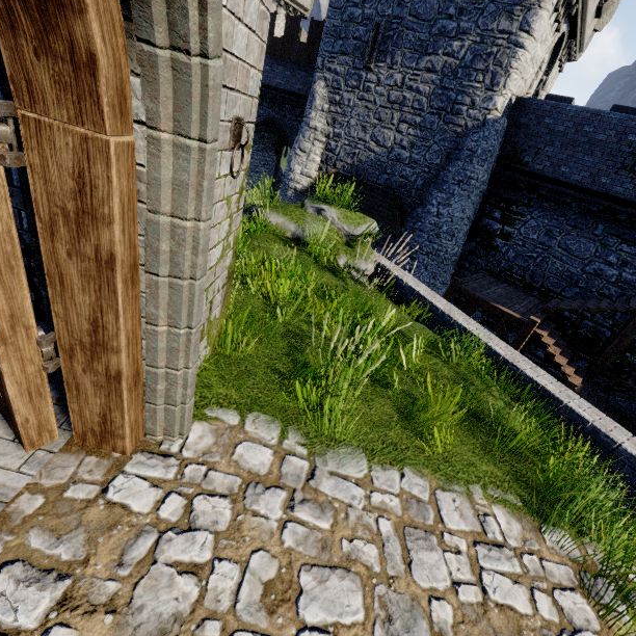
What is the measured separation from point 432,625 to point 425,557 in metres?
0.40

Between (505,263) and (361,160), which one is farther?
(361,160)

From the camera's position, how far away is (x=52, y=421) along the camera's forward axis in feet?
7.64

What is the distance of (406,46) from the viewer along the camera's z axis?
1491 centimetres

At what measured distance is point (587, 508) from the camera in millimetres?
3128

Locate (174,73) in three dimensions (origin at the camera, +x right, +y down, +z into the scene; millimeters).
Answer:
(-620, -1053, 1447)

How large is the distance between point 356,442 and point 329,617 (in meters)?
1.40

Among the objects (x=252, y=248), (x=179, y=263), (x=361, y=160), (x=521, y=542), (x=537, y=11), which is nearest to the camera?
(x=179, y=263)

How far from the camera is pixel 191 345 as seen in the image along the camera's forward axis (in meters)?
2.26

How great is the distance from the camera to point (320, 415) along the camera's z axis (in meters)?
3.37

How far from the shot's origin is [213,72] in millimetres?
1473

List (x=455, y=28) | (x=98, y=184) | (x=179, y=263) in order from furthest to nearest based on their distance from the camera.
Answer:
(x=455, y=28), (x=179, y=263), (x=98, y=184)

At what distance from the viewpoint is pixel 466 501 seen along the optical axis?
2.97 metres

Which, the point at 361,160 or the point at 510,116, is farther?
the point at 361,160

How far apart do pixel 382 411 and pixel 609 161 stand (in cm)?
1551

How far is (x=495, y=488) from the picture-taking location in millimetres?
3178

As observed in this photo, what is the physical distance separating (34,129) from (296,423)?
272cm

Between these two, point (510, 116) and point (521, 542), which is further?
point (510, 116)

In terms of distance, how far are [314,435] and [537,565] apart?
2.05m

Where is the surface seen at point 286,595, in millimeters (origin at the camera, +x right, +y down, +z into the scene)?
(-197, 1722, 2042)

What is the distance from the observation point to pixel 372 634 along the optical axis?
1990mm

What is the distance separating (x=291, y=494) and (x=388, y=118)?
17898 millimetres

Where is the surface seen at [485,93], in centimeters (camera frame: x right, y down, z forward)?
(690, -924, 1373)
